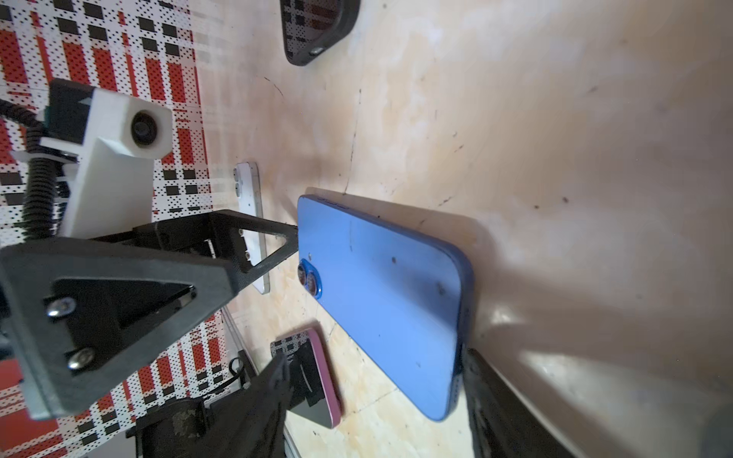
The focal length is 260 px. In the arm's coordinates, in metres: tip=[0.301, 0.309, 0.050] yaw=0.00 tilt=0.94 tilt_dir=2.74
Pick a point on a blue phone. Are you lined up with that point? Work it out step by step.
Blue phone: pixel (390, 279)
Spot straight below the gripper: (414, 344)
Offset right in the picture: about -0.014 m
Offset up in the picture: about 0.023 m
Picture right, in the arm's axes = (cos(yaw), sin(yaw)) = (cos(0.00), sin(0.00)) = (1.000, 0.000)
Picture up, in the arm's axes = (-sin(yaw), cos(yaw)) = (0.000, 1.000)
Move = offset right * picture right + offset up * picture up = -0.014 * (1.000, 0.000) + 0.023 * (0.000, 1.000) = (-0.014, 0.023) m
Target = tip + move = (0.301, 0.309) + (-0.014, 0.023) = (0.287, 0.332) m
Distance to move = sqrt((-0.014)^2 + 0.023^2) = 0.027 m
Lined up (within 0.02 m)? 0.027 >= 0.02, so no
